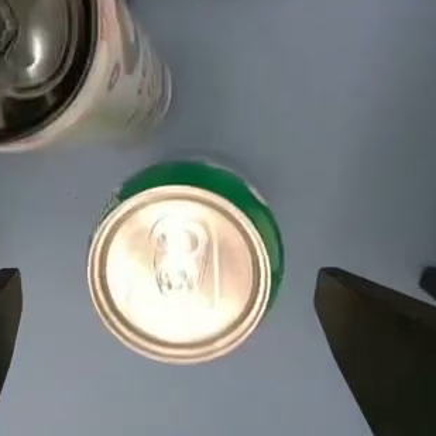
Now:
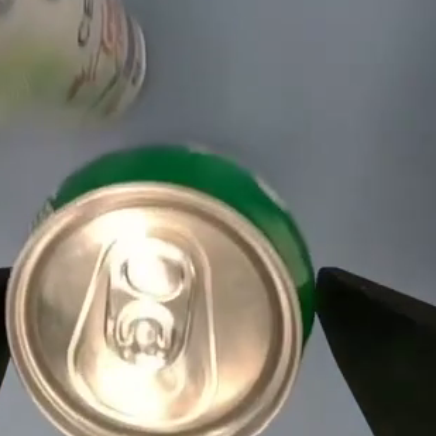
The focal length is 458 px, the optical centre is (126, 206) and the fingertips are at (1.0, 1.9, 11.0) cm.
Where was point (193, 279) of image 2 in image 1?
[206, 245]
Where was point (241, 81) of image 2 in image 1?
[246, 110]
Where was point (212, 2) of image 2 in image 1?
[225, 49]
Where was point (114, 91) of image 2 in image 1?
[150, 117]
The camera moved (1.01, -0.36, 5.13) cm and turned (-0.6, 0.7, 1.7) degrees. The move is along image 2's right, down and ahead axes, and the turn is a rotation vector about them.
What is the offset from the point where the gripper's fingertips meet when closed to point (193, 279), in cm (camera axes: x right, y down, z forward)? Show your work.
Same point in image 1: (206, 245)
Lens distortion: small
Without the rotation = (206, 245) rotated by (0.6, -0.7, -1.7) degrees = (201, 238)
Parallax in y = 238 - 279 = -41 px
Pixels from centre = 238 - 206 = 32 px
Depth = (focal length * move down - pixels from centre * move ahead) / parallax = (458 * (-0.36) - 32 * 5.13) / (-41) = (-164.88 - 164.16) / (-41) = -329.04 / (-41) = 8.0 cm
Right of the camera = (x - centre x) * depth / focal length = (193 - 126) * 8.0 / 458 = 1.2 cm
Down from the camera = (y - centre y) * depth / focal length = (279 - 206) * 8.0 / 458 = 1.3 cm
From the fingertips = (right, down, depth) - fingertips = (1.2, 1.3, 8.0) - (1.0, 1.9, 11.0) = (0.2, -0.6, -3.0) cm
Between the fingers? maybe
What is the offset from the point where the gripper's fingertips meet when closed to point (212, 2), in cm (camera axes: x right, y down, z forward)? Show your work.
Same point in image 1: (225, 49)
Lens distortion: small
Without the rotation = (225, 49) rotated by (0.6, -0.7, -1.7) degrees = (215, 41)
Parallax in y = 41 - 2 = 39 px
Pixels from centre = 41 - 206 = -165 px
Depth = (focal length * move down - pixels from centre * move ahead) / parallax = (458 * (-0.36) - (-165) * 5.13) / 39 = (-164.88 - (-846.45)) / 39 = 681.57 / 39 = 17.5 cm
Right of the camera = (x - centre x) * depth / focal length = (212 - 126) * 17.5 / 458 = 3.3 cm
Down from the camera = (y - centre y) * depth / focal length = (2 - 206) * 17.5 / 458 = -7.8 cm
From the fingertips = (right, down, depth) - fingertips = (3.3, -7.8, 17.5) - (1.0, 1.9, 11.0) = (2.3, -9.7, 6.5) cm
Between the fingers? no
